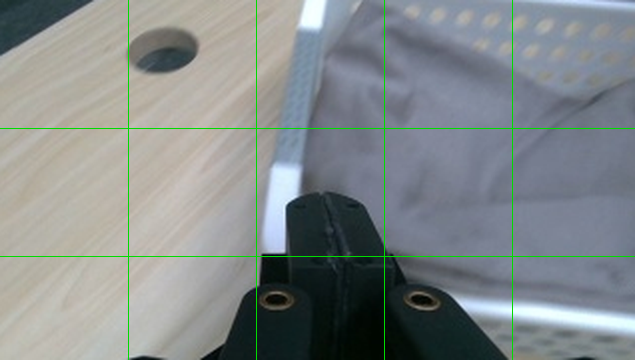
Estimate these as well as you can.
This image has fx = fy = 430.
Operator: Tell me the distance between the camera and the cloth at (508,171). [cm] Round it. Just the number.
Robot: 24
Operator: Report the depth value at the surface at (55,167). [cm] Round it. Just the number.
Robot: 24
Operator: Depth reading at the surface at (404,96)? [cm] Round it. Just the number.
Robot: 24
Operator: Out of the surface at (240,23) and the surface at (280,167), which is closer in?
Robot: surface at (280,167)
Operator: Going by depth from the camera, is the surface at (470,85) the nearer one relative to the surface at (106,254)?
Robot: No
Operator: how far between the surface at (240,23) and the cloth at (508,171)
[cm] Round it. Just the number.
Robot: 21
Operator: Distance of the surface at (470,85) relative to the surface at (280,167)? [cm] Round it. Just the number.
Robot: 15
